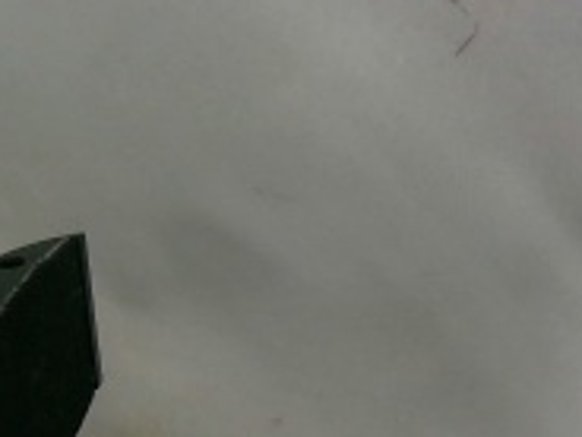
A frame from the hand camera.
<question>Depth to the point at [333, 213], please. Give it in centimeters.</question>
<answer>11.0 cm</answer>
<question>From where this photo was taken, how far away is the point at [93, 64], in centimeters?</question>
<answer>10.6 cm</answer>
<question>What's the z-distance of the point at [317, 353] from the camera, in centimeters?</question>
<answer>11.7 cm</answer>
<question>What's the camera's distance to the point at [438, 137], in centimeters?</question>
<answer>10.6 cm</answer>
